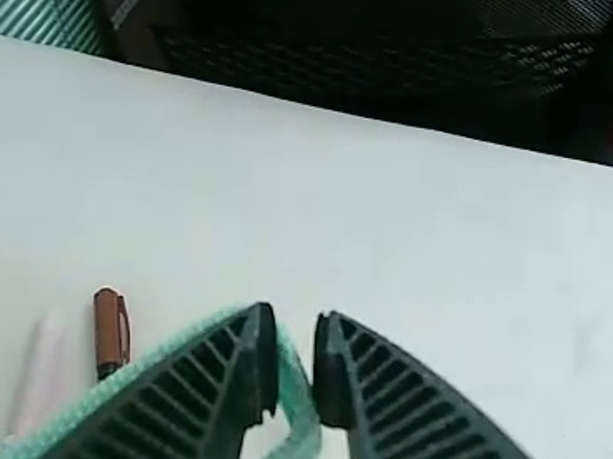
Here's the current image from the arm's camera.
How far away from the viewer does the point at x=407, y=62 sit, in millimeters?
About 628 mm.
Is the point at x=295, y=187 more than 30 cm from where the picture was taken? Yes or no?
yes
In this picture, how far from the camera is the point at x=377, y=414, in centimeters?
Roughly 10.8 cm from the viewpoint.
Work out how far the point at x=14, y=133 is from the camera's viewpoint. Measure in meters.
It's 0.483 m away.
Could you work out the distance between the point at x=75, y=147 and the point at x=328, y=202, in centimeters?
16.3 cm
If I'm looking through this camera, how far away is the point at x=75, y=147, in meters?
That's 0.474 m.
